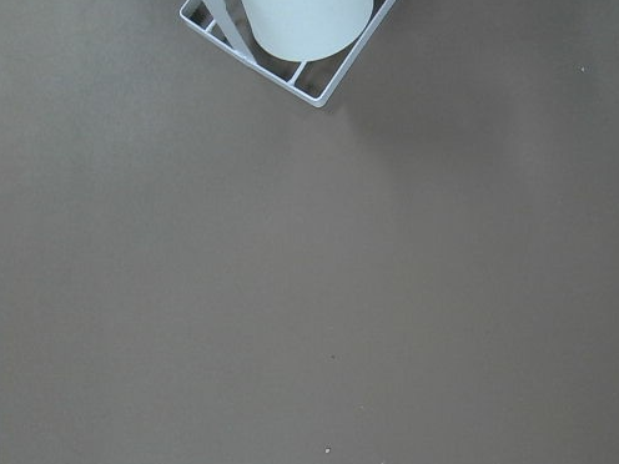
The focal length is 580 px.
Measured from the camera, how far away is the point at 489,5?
1.361 ft

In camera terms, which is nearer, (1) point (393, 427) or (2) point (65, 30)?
(1) point (393, 427)

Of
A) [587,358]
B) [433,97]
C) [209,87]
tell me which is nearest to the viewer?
[587,358]

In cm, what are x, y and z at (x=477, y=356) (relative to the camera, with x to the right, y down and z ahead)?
(11.2, 8.3, 38.3)

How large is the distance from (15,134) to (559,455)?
0.458 meters

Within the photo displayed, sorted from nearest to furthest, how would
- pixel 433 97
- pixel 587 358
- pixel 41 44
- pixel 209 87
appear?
pixel 587 358 < pixel 433 97 < pixel 209 87 < pixel 41 44

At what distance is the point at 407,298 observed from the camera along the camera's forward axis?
39.6 cm

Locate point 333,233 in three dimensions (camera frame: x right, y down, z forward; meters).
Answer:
(0.017, 0.001, 0.410)

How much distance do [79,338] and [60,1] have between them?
0.875 ft

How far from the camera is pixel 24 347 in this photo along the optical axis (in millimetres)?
437

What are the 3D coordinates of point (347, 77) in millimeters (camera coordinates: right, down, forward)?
(28, -113, 424)

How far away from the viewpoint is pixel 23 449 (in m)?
0.426

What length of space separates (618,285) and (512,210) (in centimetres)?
8.4

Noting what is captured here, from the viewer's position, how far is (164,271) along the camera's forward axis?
427 mm

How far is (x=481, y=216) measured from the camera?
0.395 meters

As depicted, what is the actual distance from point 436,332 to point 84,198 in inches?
10.91

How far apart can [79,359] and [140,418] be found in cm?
6.3

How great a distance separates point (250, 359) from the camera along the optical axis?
0.407 metres

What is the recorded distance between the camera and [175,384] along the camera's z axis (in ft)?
1.357

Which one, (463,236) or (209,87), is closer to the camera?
(463,236)

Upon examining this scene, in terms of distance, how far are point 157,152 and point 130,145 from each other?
23 mm

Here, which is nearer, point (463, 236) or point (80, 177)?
point (463, 236)

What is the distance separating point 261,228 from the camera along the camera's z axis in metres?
0.419
